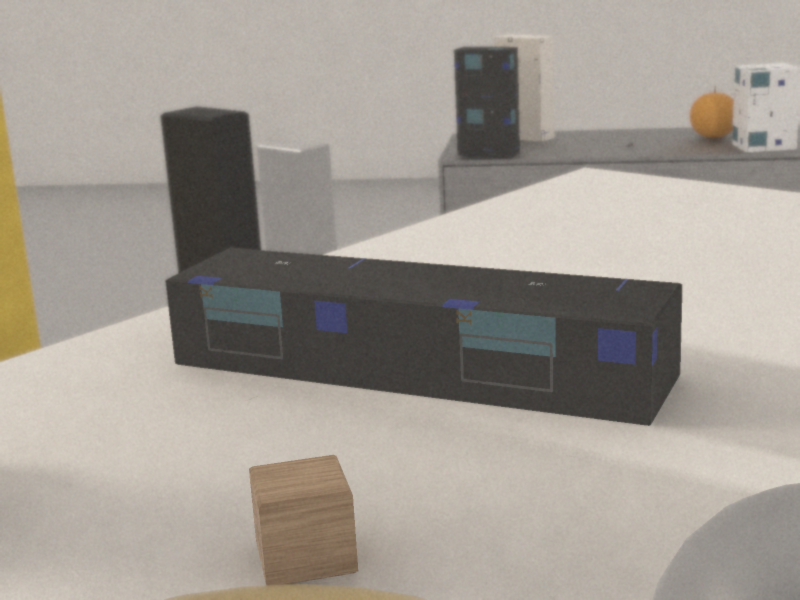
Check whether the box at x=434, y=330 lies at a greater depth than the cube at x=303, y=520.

yes

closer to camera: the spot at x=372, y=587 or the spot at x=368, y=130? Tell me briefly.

The spot at x=372, y=587.

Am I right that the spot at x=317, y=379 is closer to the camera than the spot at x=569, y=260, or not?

yes

